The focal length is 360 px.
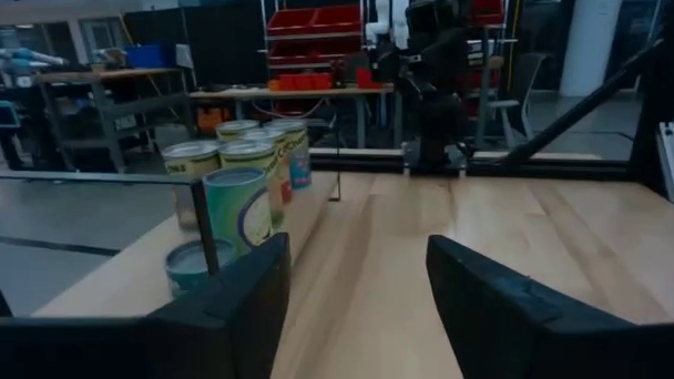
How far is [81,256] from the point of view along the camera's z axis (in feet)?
6.981

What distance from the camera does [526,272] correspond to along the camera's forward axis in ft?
1.383

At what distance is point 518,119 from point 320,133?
1.741 meters

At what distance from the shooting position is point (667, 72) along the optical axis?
604mm

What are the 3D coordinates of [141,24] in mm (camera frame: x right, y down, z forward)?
(-2272, -1910, 4118)

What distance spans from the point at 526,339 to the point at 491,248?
0.447 m

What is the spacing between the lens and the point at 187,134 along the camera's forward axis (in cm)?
436.9

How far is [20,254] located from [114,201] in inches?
31.39

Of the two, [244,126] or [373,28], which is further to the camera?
[373,28]

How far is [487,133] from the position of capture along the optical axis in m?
2.997

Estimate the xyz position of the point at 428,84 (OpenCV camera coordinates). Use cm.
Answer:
(15.7, -18.0, 62.0)

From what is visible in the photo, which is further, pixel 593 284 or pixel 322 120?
pixel 322 120

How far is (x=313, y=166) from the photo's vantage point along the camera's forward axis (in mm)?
828

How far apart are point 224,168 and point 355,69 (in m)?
2.974

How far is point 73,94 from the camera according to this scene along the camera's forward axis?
3.446 meters

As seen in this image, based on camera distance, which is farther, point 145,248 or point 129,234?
point 129,234

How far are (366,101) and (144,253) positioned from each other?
3189 millimetres

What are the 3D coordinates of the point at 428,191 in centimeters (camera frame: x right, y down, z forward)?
(17.0, 0.3, 67.1)

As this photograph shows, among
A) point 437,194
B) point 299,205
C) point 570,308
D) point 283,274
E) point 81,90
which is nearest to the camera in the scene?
point 570,308

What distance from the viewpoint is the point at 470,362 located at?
0.082 metres

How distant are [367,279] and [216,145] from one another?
0.809 ft

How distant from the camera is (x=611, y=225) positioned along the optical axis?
1.703ft

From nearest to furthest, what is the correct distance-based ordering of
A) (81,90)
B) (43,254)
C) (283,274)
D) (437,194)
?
(283,274), (437,194), (43,254), (81,90)
